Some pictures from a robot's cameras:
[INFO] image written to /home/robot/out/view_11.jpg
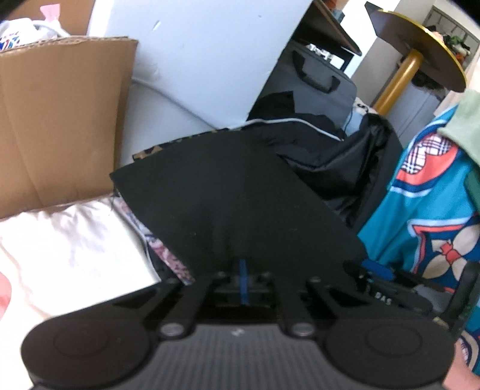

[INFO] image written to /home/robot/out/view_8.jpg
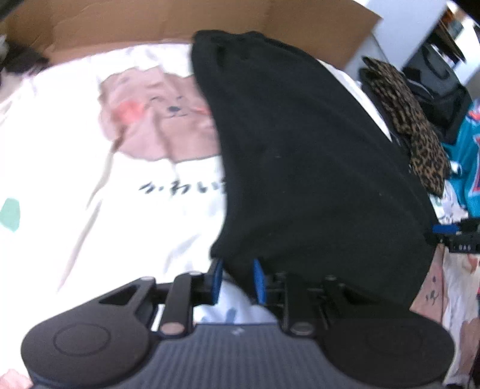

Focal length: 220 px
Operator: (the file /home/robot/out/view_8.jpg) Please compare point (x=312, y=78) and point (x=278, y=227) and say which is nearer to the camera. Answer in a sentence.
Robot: Point (x=278, y=227) is the nearer one.
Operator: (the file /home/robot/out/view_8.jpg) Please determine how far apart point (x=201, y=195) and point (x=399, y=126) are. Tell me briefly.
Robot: 16.4 in or so.
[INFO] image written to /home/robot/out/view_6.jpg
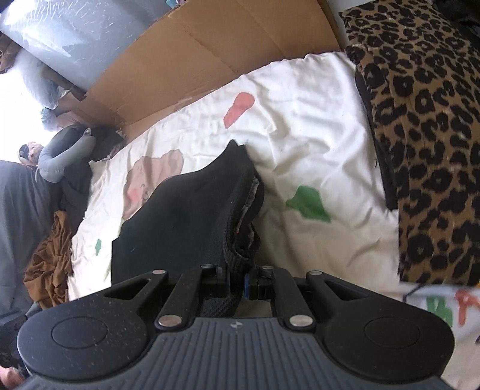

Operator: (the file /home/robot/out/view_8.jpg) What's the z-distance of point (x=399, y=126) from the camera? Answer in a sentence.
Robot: Point (x=399, y=126) sits about 13.5 in away.
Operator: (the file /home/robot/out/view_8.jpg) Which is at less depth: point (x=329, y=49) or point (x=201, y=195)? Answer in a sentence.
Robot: That would be point (x=201, y=195).
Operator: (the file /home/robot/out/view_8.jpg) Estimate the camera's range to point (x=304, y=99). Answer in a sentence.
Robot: It's 12.0 in away.
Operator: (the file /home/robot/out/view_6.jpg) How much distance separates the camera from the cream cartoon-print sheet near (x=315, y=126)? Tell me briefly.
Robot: Estimated at 10.4 in.
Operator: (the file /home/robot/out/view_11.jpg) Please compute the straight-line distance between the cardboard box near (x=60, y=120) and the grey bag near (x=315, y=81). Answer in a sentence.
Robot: It's about 24.1 in.
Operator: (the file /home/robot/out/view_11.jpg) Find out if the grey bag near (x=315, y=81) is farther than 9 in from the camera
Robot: yep
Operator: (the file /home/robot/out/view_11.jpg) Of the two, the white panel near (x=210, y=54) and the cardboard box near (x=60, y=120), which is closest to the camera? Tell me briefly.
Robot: The cardboard box, I think.
